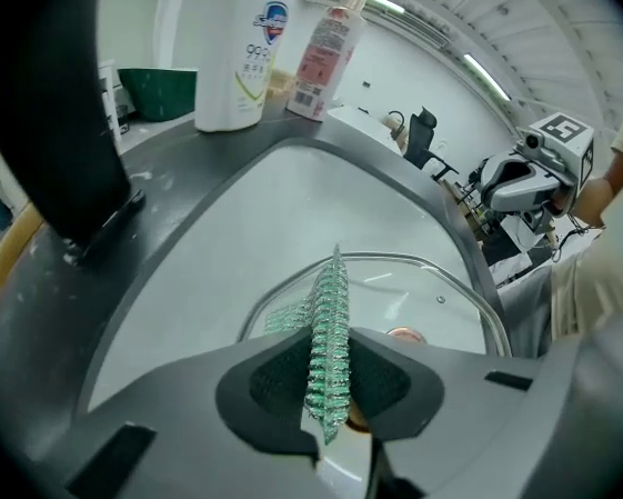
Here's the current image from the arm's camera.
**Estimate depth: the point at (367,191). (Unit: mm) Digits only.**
212

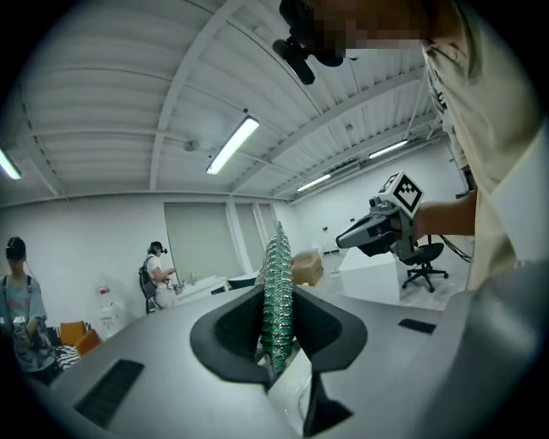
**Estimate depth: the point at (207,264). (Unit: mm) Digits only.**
2583

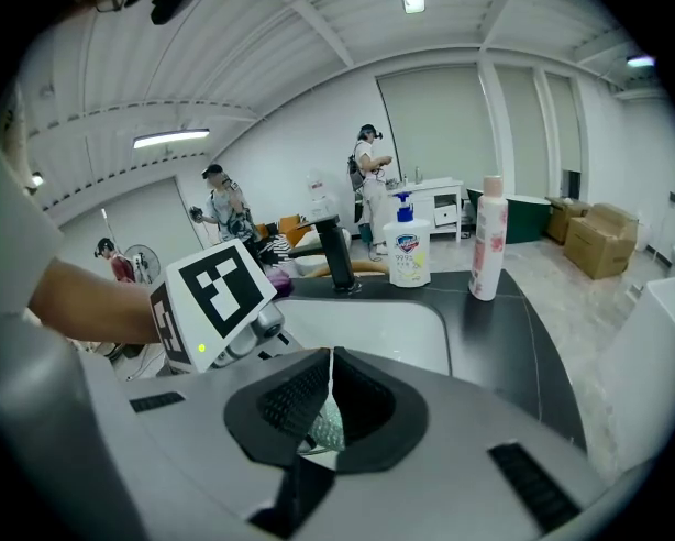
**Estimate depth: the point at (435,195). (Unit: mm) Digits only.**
1812

